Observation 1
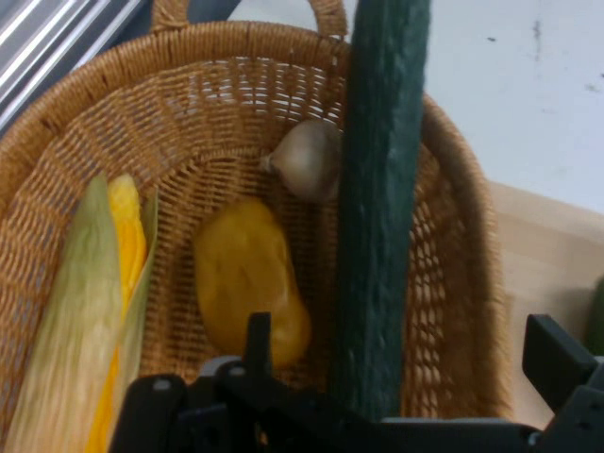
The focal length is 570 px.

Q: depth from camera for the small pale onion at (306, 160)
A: 32.6 centimetres.
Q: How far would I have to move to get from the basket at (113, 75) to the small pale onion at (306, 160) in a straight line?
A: 11.9 centimetres.
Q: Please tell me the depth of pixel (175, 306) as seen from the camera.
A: 33.4 centimetres.
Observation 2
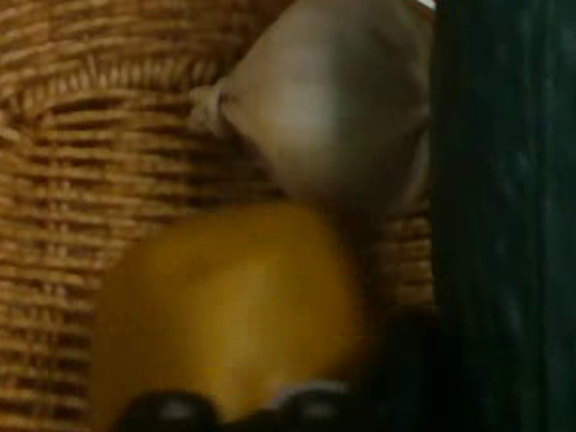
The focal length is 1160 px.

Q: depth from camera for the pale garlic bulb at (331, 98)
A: 22.5 centimetres.
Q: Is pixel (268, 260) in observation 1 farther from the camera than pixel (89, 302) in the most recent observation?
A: Yes.
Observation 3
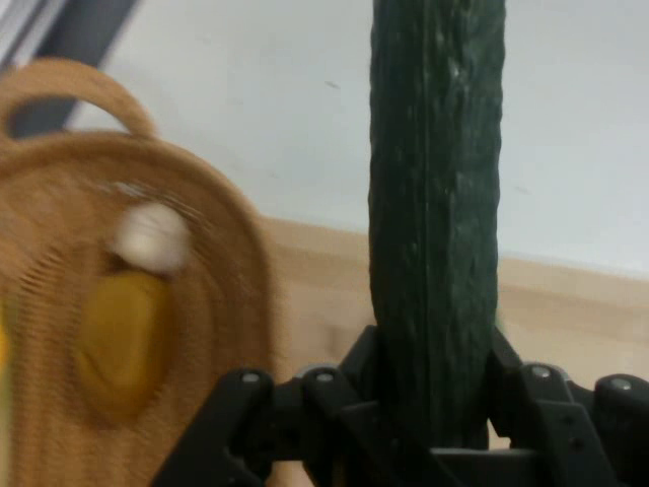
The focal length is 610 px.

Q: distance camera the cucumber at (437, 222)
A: 14.4 centimetres.
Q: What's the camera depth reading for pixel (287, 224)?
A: 44.9 centimetres.
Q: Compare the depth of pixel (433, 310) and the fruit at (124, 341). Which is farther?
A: The fruit at (124, 341).
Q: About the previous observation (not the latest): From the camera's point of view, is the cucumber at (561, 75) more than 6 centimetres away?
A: Yes.
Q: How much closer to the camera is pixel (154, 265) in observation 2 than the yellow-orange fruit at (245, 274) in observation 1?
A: 8.2 centimetres.
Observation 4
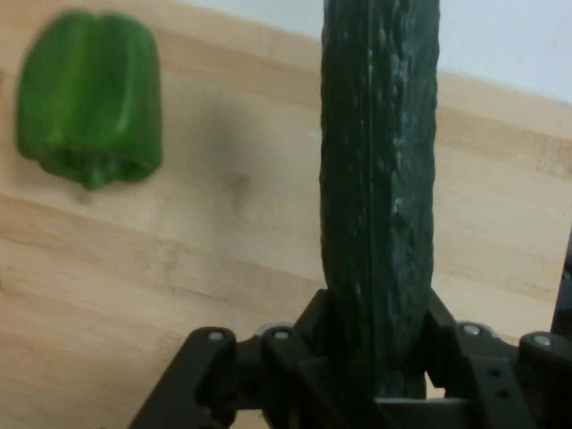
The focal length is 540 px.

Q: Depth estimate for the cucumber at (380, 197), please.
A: 14.6 centimetres.
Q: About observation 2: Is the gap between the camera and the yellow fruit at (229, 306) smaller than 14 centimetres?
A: No.
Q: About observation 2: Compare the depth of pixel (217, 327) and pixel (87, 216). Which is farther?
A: Pixel (87, 216).
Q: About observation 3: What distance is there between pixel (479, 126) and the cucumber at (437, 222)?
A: 2.4 centimetres.
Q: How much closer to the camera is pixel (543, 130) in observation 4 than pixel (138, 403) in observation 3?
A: 5.2 centimetres.
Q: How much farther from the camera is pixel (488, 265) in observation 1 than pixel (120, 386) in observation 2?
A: 5.4 centimetres.
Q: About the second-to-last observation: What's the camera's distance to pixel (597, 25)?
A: 49.9 centimetres.
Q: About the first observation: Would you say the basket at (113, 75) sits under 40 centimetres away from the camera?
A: Yes.
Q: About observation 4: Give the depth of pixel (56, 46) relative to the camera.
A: 25.9 centimetres.
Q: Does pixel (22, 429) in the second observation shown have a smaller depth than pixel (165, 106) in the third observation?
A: Yes.
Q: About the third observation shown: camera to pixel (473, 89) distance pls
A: 14.1 centimetres.
